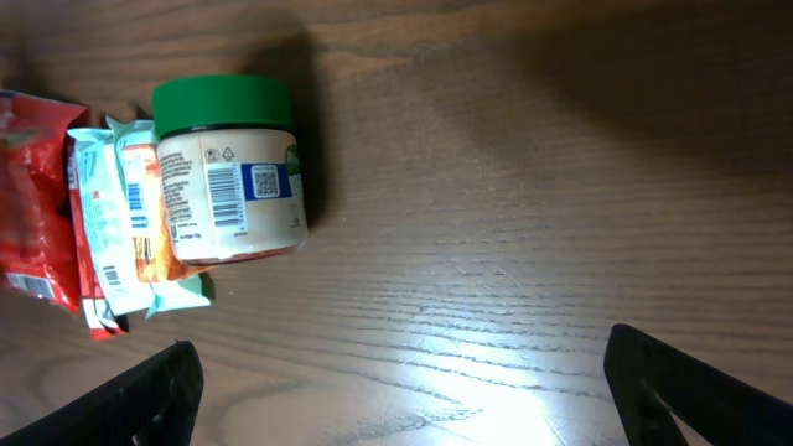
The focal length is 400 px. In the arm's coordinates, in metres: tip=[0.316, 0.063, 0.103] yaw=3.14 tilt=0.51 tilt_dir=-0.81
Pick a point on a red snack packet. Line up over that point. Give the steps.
Red snack packet: pixel (37, 240)
Going straight down, the gripper lands at: (477, 276)
Offset right in the image ≈ -0.310 m
Offset up in the image ≈ 0.006 m
Image right, in the arm's axes = (cos(yaw), sin(yaw)) = (cos(3.14), sin(3.14)) = (-1.000, 0.002)
Image up, in the arm's axes = (-sin(yaw), cos(yaw)) = (-0.002, -1.000)
Move = offset right · image right + offset up · image up = -0.310 · (-1.000, 0.002) + 0.006 · (-0.002, -1.000) = (0.310, -0.007) m
Goal = tip + move = (0.316, 0.063) + (0.310, -0.007) = (0.626, 0.056) m
Distance to move = √(0.310² + (-0.007)²) = 0.310 m
Lined up already (within 0.02 m)? 0.310 ≥ 0.02, so no
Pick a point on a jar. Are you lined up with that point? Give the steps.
Jar: pixel (224, 125)
Going straight down, the gripper lands at: (477, 276)
Offset right in the image ≈ -0.104 m
Offset up in the image ≈ 0.072 m
Image right, in the arm's axes = (cos(yaw), sin(yaw)) = (cos(3.14), sin(3.14)) = (-1.000, 0.002)
Image up, in the arm's axes = (-sin(yaw), cos(yaw)) = (-0.002, -1.000)
Move = offset right · image right + offset up · image up = -0.104 · (-1.000, 0.002) + 0.072 · (-0.002, -1.000) = (0.104, -0.072) m
Goal = tip + move = (0.316, 0.063) + (0.104, -0.072) = (0.420, -0.009) m
Distance to move = √(0.104² + (-0.072)²) = 0.126 m
Lined up (within 0.02 m)? 0.126 ≥ 0.02, so no
